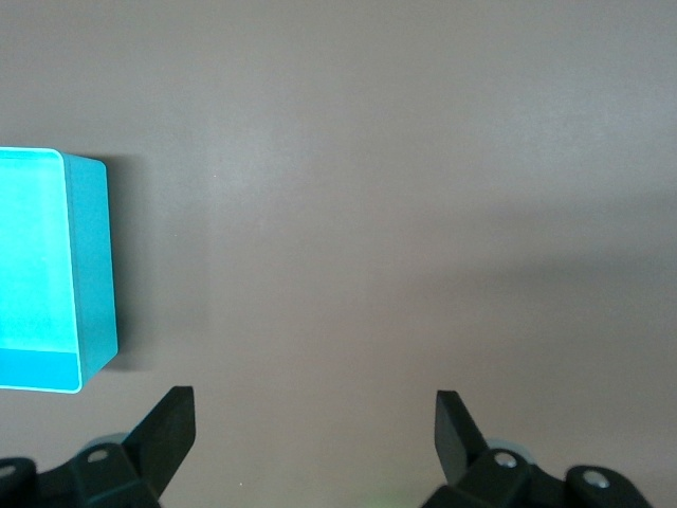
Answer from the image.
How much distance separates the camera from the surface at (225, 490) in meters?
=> 0.676
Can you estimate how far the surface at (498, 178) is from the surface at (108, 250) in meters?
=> 0.576
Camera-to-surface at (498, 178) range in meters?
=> 0.562
